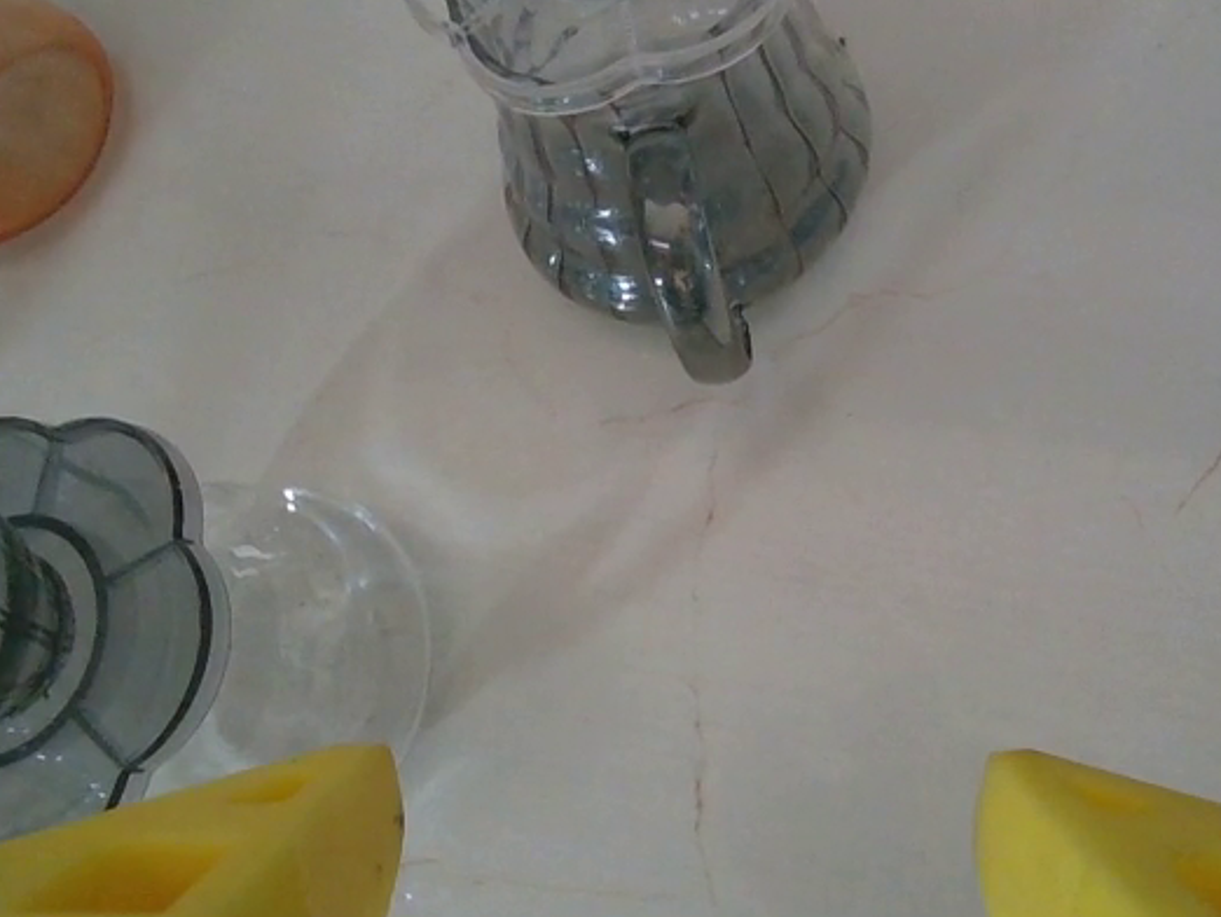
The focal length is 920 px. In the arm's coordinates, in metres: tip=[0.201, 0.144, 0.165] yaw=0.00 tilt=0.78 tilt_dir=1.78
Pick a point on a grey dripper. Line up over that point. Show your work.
Grey dripper: at (646, 115)
Going straight down, the gripper lands at: (807, 760)
Gap right in the image ≈ -0.023 m
Gap up in the image ≈ 0.134 m
Image right, in the arm's axes = (cos(yaw), sin(yaw)) = (cos(0.00), sin(0.00)) = (1.000, 0.000)
Image up, in the arm's axes = (-sin(yaw), cos(yaw)) = (0.000, 1.000)
Move = gap right * image right + gap up * image up = -0.023 * (1.000, 0.000) + 0.134 * (0.000, 1.000) = (-0.023, 0.134) m
Goal = tip + move = (0.201, 0.144) + (-0.023, 0.134) = (0.178, 0.278) m
Distance to move = sqrt((-0.023)^2 + 0.134^2) = 0.136 m
Lined up already (within 0.02 m)? 0.136 >= 0.02, so no
